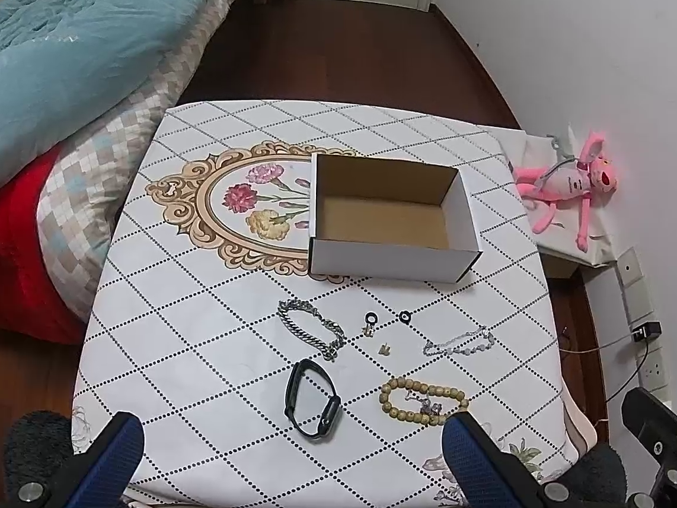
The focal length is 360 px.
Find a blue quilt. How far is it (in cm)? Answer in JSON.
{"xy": [49, 59], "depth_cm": 36.4}
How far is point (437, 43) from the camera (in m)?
1.453
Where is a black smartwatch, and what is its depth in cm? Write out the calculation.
Position in the image: (332, 409)
Edges: (286, 391), (339, 409)
Size in pixels = √((339 − 286)² + (409 − 391)²) = 56 px
Actual size ≈ 5.3 cm
Depth = focal length × actual size / size in pixels = 360 × 5.3 / 56 = 34.1 cm
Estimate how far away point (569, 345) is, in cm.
80.9
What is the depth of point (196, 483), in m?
0.315
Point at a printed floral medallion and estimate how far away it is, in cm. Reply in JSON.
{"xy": [240, 203], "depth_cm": 44.2}
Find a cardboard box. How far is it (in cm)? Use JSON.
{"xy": [398, 219], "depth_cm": 42.8}
